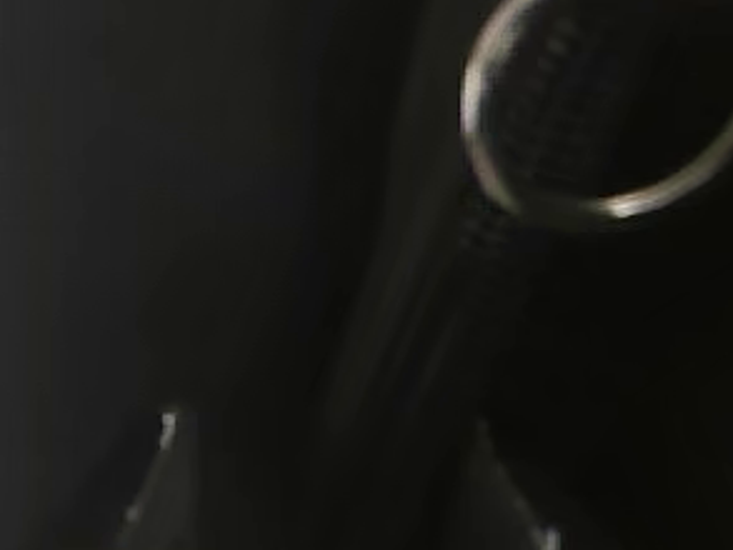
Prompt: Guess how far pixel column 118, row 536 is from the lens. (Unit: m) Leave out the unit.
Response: 0.092

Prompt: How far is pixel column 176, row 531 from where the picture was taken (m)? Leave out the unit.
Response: 0.102

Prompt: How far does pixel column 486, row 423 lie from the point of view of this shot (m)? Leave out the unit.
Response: 0.115

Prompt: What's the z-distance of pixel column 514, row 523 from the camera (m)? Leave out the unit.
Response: 0.097

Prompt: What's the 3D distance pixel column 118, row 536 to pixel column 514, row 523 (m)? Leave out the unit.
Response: 0.030

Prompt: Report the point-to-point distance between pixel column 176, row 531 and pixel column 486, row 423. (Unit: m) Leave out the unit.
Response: 0.030

